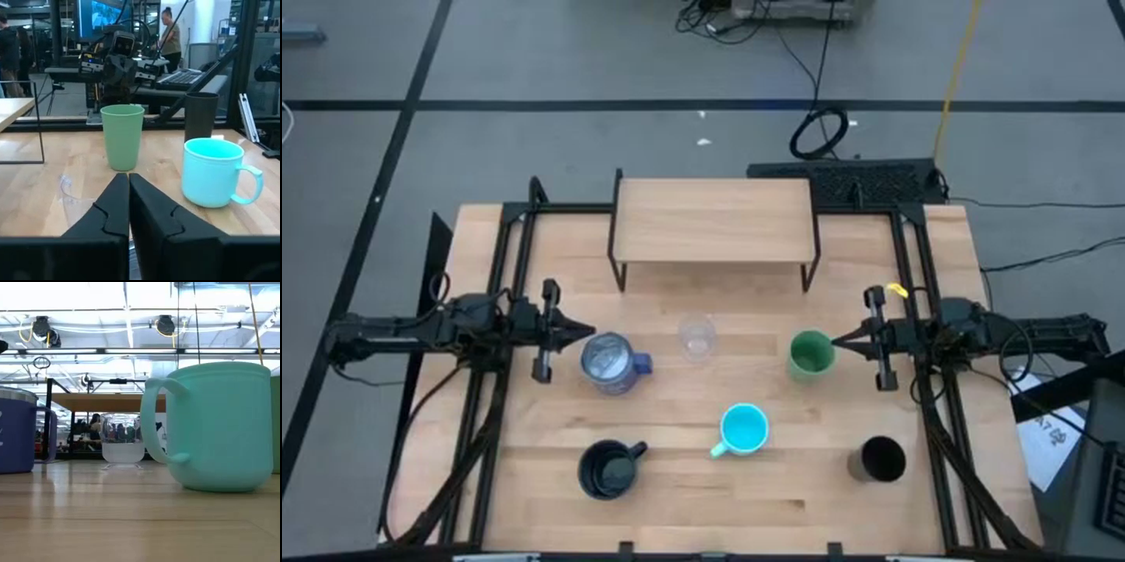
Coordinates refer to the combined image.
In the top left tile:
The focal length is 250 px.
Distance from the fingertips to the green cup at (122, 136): 37 cm.
